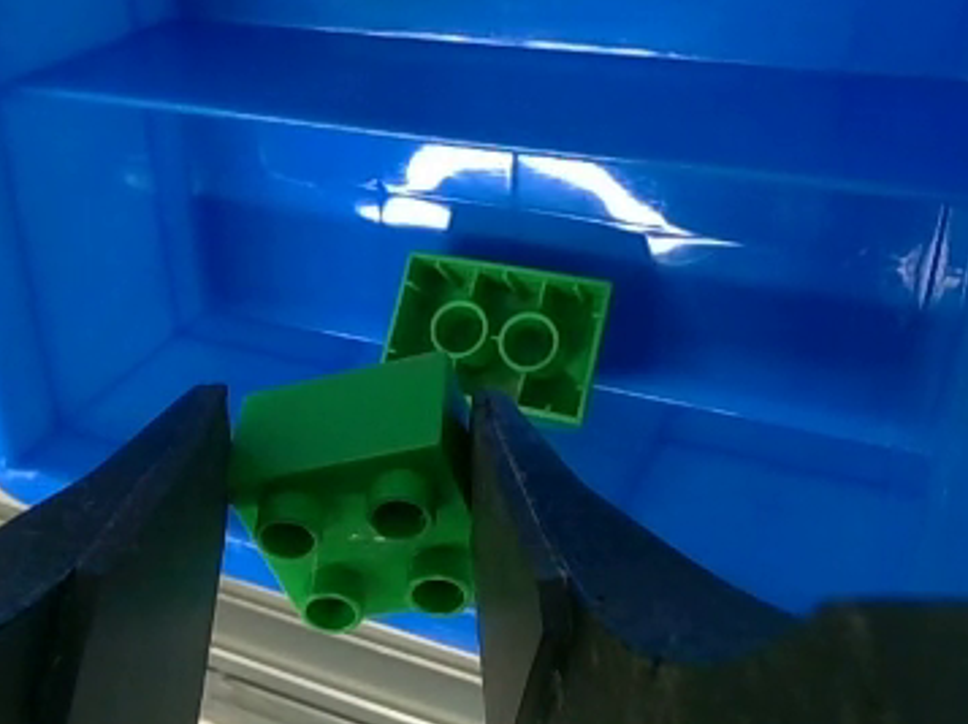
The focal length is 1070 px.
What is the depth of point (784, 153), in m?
0.168
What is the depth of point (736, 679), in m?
0.042
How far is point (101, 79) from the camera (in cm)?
21.8
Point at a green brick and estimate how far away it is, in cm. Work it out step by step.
Location: (519, 329)
Edges: (397, 309), (598, 355)
Span in the image = √((598 - 397)² + (355 - 309)²) = 206 px
Physical span ≈ 4.6 cm
Depth = focal length × physical span / span in the image = 1070 × 4.6 / 206 = 23.9 cm
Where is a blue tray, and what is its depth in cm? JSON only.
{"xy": [755, 23], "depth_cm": 20.5}
